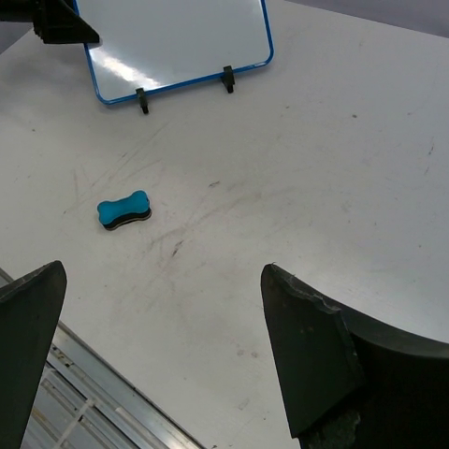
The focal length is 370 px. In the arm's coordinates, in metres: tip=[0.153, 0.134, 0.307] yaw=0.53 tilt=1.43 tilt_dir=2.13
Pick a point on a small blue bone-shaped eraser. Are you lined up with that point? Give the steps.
Small blue bone-shaped eraser: pixel (128, 210)
Spot straight below the gripper: (221, 381)
Offset right in the image ~ -0.114 m
Offset up in the image ~ 0.220 m
Image right, in the arm's axes = (cos(yaw), sin(yaw)) = (cos(0.53), sin(0.53)) = (0.863, 0.506)
Image up, in the arm's axes = (-sin(yaw), cos(yaw)) = (-0.506, 0.863)
Move = offset right * image right + offset up * image up = -0.114 * (0.863, 0.506) + 0.220 * (-0.506, 0.863) = (-0.210, 0.132) m
Goal = tip + move = (0.153, 0.134) + (-0.210, 0.132) = (-0.057, 0.266) m
Length of the move = sqrt((-0.210)**2 + 0.132**2) = 0.248 m
Lined up (within 0.02 m)? 0.248 >= 0.02, so no
